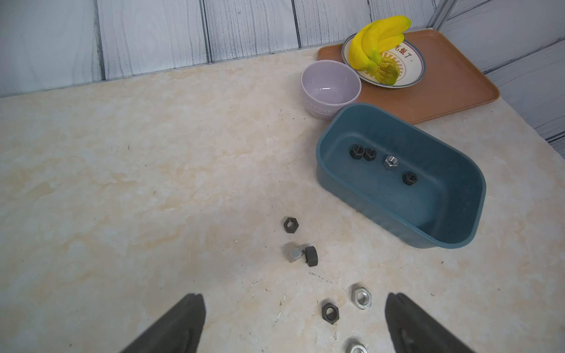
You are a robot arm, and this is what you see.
How far is the small black nut at pixel [291, 223] in front of your fingers, counting only the direction they point in centimetres? Tell me briefly. Estimated 18.8 cm.
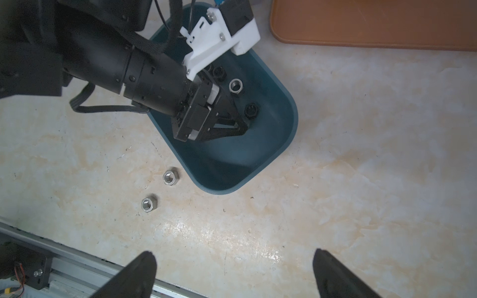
How far is the black nut at pixel [252, 109] in front of your fingers, counting only the direction they point in centimetres? Tell me briefly. Estimated 21.0 cm.
